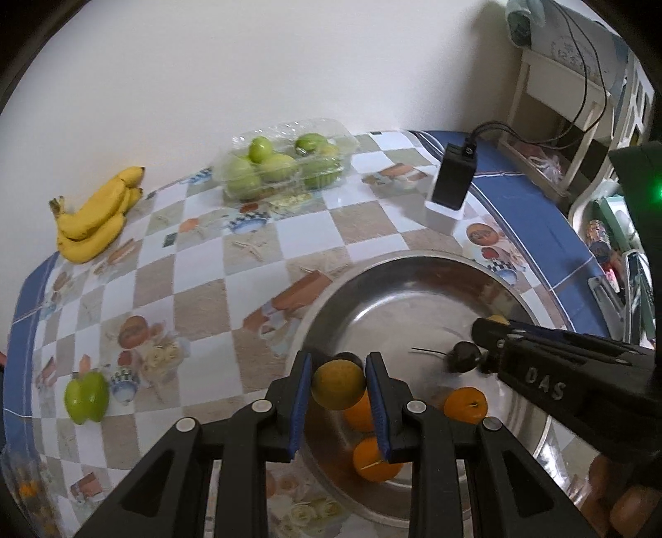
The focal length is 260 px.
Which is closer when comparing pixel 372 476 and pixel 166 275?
pixel 372 476

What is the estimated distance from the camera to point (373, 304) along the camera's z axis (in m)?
0.231

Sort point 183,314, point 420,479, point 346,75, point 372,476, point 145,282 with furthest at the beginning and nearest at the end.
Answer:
point 346,75 > point 145,282 > point 183,314 > point 372,476 > point 420,479

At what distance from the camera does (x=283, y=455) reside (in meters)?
0.062

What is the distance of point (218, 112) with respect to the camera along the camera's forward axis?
0.305 metres

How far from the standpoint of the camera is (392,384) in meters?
0.096

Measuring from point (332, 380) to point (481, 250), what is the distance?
0.841 ft

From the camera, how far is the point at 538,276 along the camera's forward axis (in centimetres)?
25.2

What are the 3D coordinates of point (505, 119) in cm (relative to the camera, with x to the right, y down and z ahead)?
(43.5, -44.0, 43.0)

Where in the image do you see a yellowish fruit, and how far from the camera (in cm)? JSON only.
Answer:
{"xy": [338, 384], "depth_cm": 10.9}

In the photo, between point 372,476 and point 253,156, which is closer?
point 372,476

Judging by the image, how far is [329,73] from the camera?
1.003 feet

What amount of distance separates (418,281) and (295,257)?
5.03 inches

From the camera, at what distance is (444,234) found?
284mm

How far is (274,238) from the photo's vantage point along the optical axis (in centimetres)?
27.9

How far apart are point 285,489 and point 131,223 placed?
0.440m

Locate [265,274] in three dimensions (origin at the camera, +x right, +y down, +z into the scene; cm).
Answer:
(-7.2, -1.8, 25.5)

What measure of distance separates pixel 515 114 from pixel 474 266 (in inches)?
20.11
